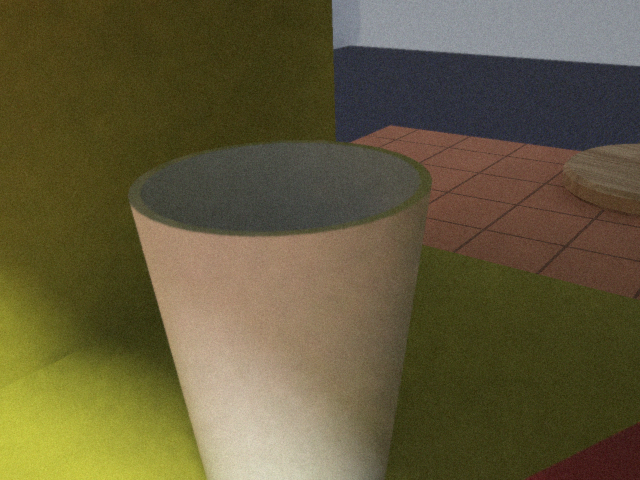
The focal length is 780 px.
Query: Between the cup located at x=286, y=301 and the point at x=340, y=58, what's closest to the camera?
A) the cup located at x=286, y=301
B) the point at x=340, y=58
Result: A) the cup located at x=286, y=301
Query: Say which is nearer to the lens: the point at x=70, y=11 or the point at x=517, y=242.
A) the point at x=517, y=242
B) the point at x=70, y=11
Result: B) the point at x=70, y=11
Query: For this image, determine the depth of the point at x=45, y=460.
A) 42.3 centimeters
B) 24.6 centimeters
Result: B) 24.6 centimeters
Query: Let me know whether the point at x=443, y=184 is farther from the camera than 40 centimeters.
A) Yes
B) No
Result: A) Yes
